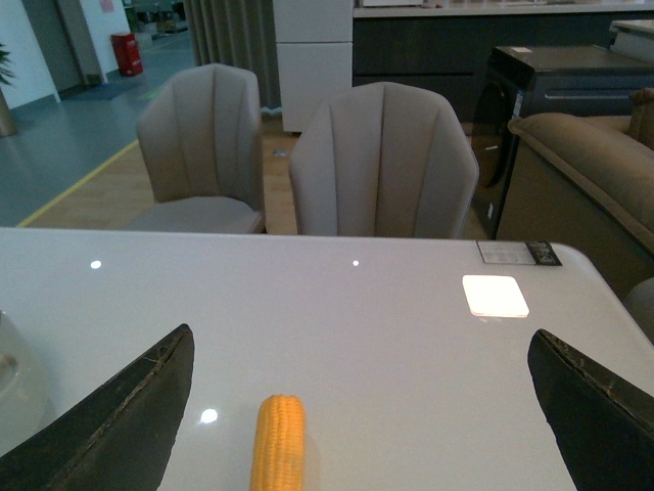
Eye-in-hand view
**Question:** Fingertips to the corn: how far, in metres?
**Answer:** It's 0.322 m.

